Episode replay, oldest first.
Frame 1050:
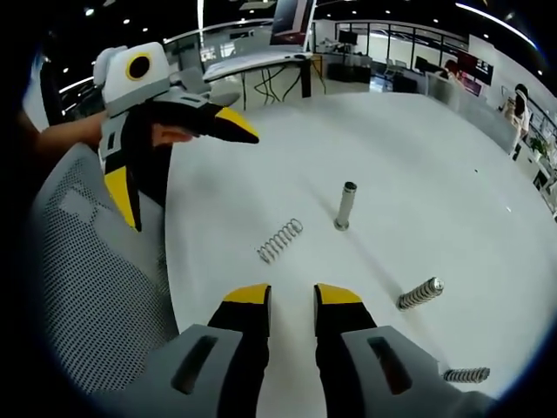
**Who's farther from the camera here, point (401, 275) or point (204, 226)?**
Point (204, 226) is the farther one.

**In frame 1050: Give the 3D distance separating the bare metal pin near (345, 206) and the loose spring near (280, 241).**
About 74 millimetres.

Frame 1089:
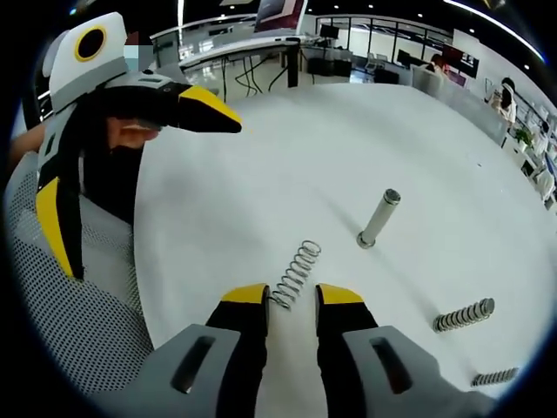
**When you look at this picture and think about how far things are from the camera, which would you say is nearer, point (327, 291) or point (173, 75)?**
Point (327, 291) is nearer the lens.

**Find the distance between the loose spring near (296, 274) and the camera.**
About 129 millimetres.

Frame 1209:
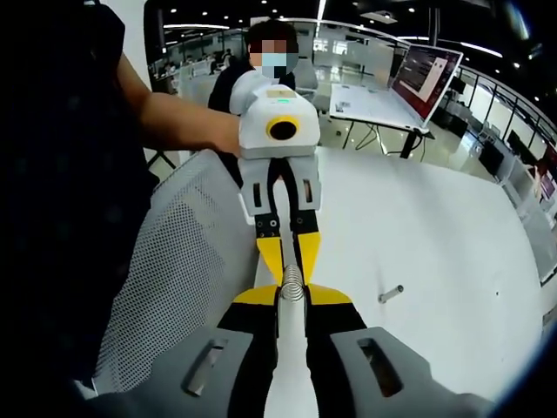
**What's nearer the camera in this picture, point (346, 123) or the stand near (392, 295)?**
The stand near (392, 295) is in front.

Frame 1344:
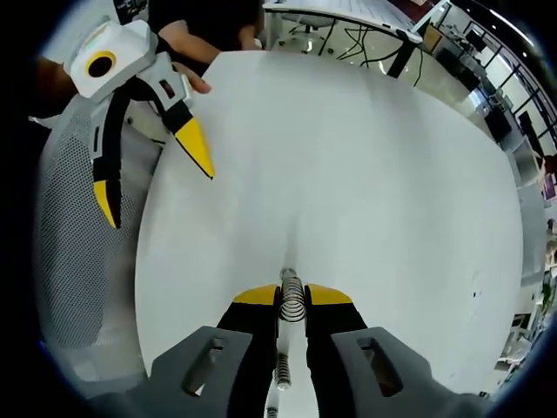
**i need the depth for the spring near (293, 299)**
98 millimetres, roughly.

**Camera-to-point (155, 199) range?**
199 millimetres from the camera.

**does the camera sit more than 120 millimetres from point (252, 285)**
yes

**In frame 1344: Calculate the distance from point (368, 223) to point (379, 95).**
I get 259 millimetres.

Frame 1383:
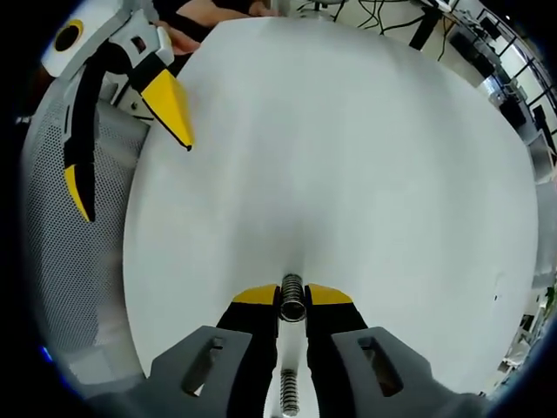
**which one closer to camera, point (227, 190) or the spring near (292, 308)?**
Going with the spring near (292, 308).

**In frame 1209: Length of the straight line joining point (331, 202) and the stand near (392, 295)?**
223 millimetres

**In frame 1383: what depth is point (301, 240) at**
It's 147 millimetres away.

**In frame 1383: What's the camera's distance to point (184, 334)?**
Maybe 129 millimetres.

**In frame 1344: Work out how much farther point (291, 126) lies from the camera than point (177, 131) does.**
Around 123 millimetres, I think.

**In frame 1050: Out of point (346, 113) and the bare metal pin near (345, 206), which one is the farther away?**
point (346, 113)

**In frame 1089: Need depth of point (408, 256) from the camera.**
The depth is 131 millimetres.

